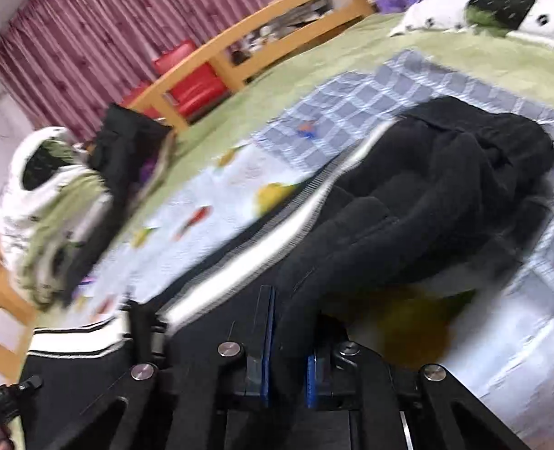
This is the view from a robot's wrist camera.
How do pixel [119, 81] and pixel [284, 48] compare, which is closer to the camera?
Pixel [284, 48]
How far does pixel [223, 3] lie from the point of view of this shot (cm)?
Around 178.4 centimetres
Pixel [199, 246]: how much farther than pixel [452, 297] (cm)?
Around 23.7 centimetres
does the camera sit more than 20 centimetres from pixel [257, 240]
Yes
Where along the depth axis is pixel [129, 246], counting from the camera (cm)?
Around 56.8 centimetres
How far are pixel [452, 297] and pixel [129, 246] from each other (cm)?
Around 60.8 centimetres
